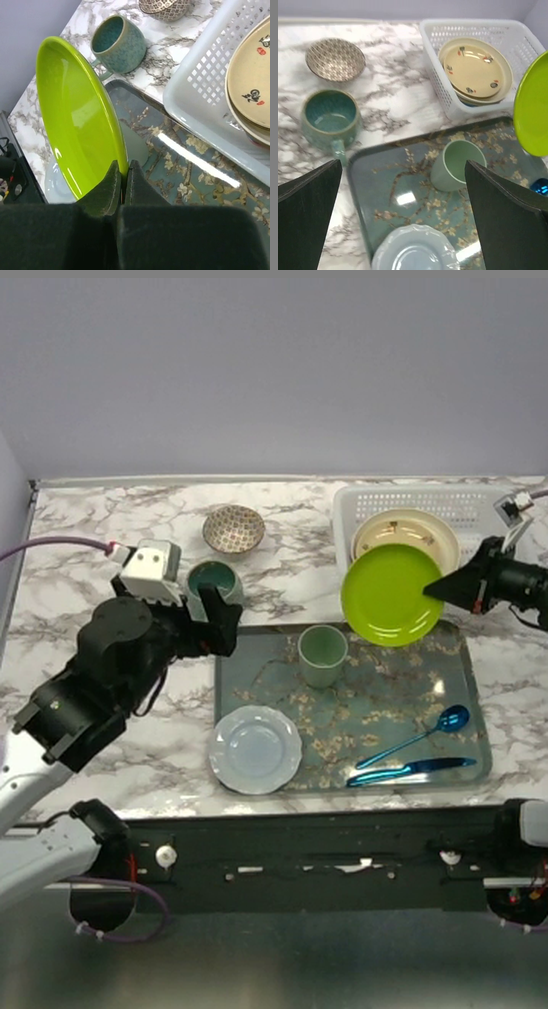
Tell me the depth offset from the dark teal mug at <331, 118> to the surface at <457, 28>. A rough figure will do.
around 0.13m

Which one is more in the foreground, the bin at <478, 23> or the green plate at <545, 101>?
the green plate

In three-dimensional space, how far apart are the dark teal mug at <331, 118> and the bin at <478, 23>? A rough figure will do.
around 0.45m

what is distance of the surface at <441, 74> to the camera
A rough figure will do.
around 0.45m

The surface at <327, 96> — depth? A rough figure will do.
around 0.40m

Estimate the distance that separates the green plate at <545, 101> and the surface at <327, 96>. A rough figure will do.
around 0.36m

